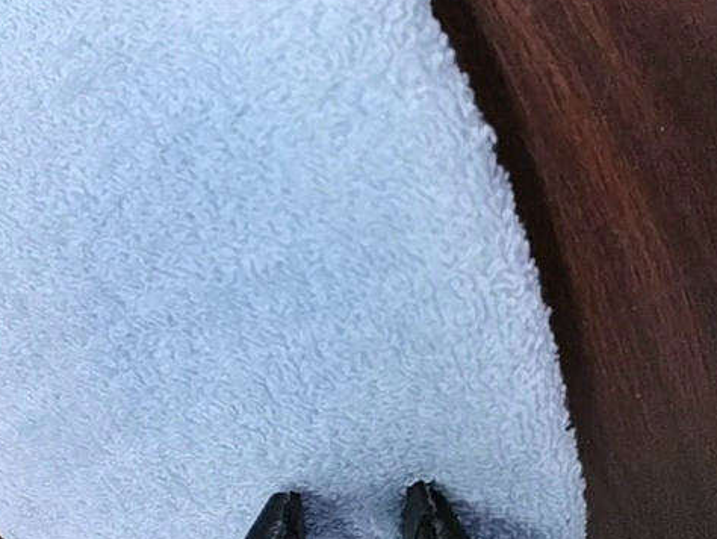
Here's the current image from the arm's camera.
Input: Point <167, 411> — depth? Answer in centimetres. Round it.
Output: 9 cm.
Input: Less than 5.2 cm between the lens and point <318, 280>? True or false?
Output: false
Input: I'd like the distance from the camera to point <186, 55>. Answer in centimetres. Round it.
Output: 7 cm.
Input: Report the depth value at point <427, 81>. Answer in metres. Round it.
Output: Depth: 0.07 m.
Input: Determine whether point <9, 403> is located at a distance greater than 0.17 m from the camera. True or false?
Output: false
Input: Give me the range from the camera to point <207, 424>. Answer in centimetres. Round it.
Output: Looks like 9 cm.
